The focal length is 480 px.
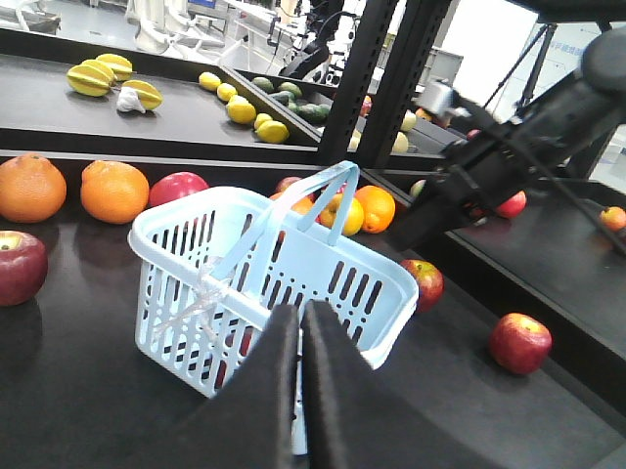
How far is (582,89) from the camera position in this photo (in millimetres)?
392

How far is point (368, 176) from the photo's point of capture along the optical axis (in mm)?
1062

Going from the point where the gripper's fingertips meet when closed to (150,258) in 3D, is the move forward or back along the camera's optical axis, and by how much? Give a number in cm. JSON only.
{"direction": "forward", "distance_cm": 31.4}

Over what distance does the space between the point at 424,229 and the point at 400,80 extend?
0.680 m

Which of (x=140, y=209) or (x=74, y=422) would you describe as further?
(x=140, y=209)

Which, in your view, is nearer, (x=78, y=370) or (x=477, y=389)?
(x=78, y=370)

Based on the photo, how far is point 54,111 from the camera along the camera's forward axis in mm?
1030

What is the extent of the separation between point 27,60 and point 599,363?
1.443 meters

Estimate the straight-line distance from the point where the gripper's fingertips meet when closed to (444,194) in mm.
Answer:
344

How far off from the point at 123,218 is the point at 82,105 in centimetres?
54.8

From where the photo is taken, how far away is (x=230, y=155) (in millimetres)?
978

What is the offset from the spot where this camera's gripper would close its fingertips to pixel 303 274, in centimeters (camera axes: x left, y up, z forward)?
(-0.1, -3.9, 45.9)

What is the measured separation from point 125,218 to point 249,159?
1.194 ft

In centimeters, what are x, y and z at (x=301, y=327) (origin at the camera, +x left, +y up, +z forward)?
(0.0, -2.4, 10.4)

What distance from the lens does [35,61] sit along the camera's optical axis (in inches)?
51.32

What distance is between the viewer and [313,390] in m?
0.091

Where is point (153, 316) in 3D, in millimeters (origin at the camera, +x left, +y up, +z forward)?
(145, -97, 471)

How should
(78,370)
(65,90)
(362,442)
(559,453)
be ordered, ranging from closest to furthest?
(362,442)
(78,370)
(559,453)
(65,90)

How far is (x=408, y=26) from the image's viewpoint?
3.351 feet

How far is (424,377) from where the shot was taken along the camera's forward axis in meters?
0.613

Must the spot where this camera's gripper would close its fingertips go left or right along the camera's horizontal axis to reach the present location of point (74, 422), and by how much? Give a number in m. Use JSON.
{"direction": "left", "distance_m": 0.197}

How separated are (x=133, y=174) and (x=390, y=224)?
0.501 m

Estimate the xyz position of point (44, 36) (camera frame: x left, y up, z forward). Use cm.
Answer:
(69.3, 48.5, 130.1)

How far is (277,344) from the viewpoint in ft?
0.305

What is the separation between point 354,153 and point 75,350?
2.686 feet

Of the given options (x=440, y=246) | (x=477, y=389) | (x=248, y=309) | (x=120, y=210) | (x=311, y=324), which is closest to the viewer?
(x=311, y=324)
